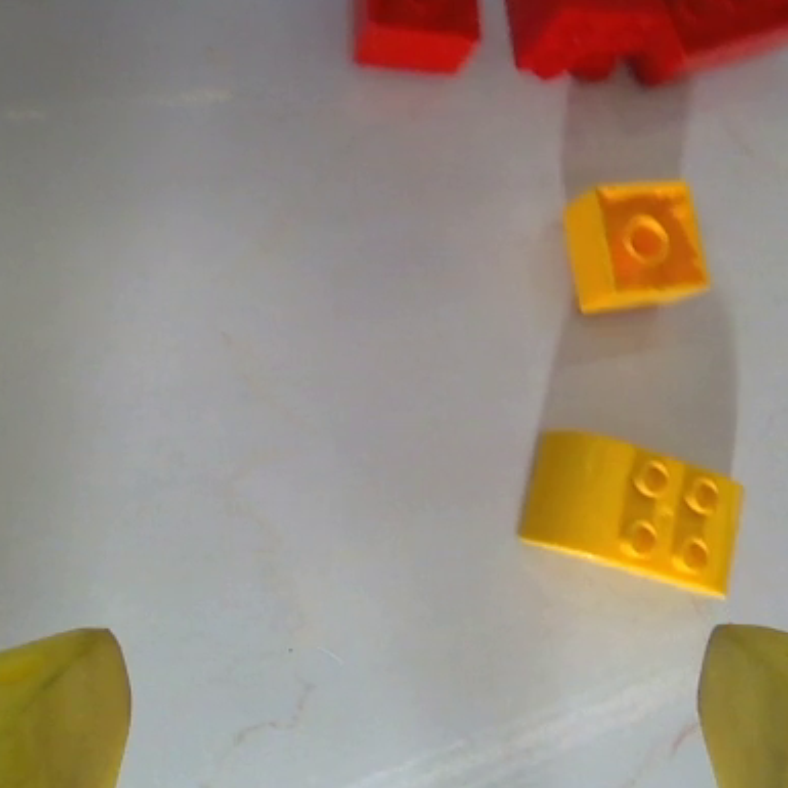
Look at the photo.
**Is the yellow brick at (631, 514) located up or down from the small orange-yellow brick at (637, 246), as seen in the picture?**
down

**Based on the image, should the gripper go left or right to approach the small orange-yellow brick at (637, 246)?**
right

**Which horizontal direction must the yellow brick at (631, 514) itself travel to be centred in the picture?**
left

